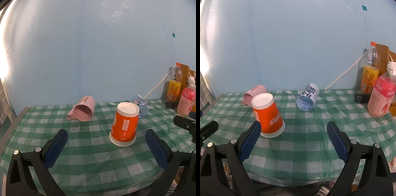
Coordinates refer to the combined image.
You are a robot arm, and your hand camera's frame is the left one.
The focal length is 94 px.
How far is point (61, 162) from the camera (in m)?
0.184
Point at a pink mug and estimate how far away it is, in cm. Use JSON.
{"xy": [83, 111], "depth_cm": 37.3}
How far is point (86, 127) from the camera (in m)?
0.319
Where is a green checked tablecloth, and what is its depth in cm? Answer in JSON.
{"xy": [91, 152], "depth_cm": 22.9}
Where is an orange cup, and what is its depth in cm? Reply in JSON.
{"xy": [124, 125], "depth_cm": 22.7}
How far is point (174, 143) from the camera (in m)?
0.235
